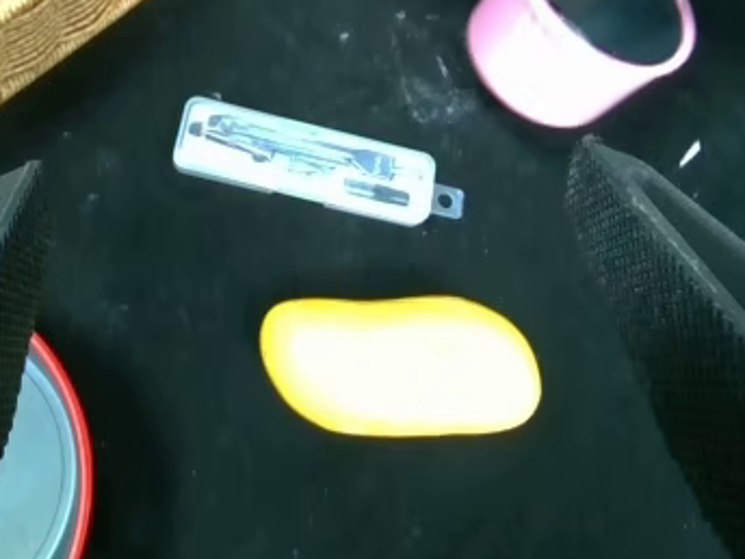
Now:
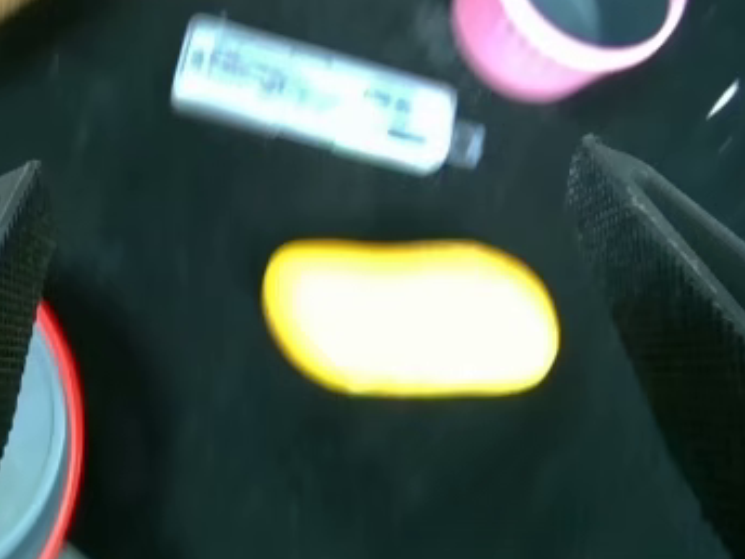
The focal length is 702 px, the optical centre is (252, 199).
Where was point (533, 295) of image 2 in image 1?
[516, 343]
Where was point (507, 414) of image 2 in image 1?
[496, 454]
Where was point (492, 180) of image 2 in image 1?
[474, 235]
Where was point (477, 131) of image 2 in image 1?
[458, 189]
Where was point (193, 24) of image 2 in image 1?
[191, 100]
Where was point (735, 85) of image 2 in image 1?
[697, 146]
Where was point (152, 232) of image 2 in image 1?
[155, 291]
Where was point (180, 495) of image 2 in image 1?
[185, 543]
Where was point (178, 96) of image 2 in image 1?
[178, 165]
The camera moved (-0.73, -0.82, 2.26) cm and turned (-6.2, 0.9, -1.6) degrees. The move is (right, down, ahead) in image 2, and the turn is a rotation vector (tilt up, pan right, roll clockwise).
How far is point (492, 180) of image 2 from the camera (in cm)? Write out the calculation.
In image 1: (474, 235)
Lens distortion: small
With the camera's turn undone = (474, 235) rotated by (6.2, -0.9, 1.6) degrees = (462, 165)
Disparity in x = 462 − 492 = -30 px
Pixels from centre = 462 − 252 = 210 px
Depth = (focal length × move right − pixels from centre × move ahead) / disparity = (702 × (-0.73) − 210 × 2.26) / (-30) = (-512.46 − 474.6) / (-30) = -987.06 / (-30) = 32.9 cm
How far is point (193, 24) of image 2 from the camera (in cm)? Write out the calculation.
In image 1: (191, 100)
Lens distortion: small
With the camera's turn undone = (191, 100) rotated by (6.2, -0.9, 1.6) degrees = (182, 19)
Disparity in x = 182 − 193 = -11 px
Pixels from centre = 182 − 252 = -70 px
Depth = (focal length × move right − pixels from centre × move ahead) / disparity = (702 × (-0.73) − (-70) × 2.26) / (-11) = (-512.46 − (-158.2)) / (-11) = -354.26 / (-11) = 32.2 cm
